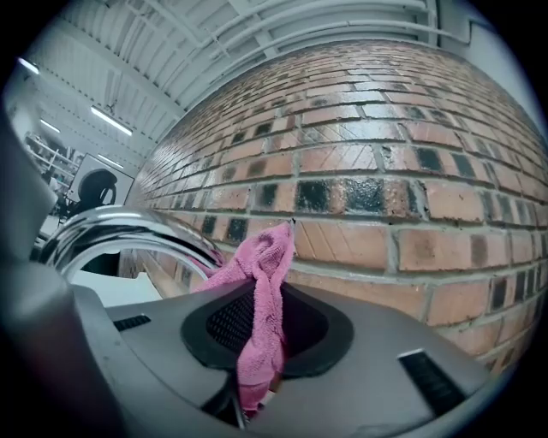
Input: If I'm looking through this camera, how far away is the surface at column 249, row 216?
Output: Depth: 206 millimetres.
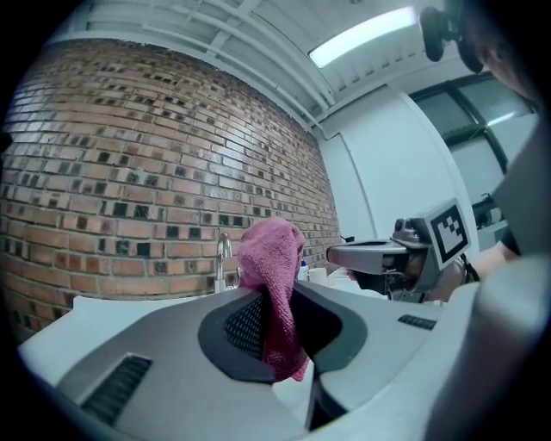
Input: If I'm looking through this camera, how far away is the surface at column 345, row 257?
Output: Depth: 149 millimetres.
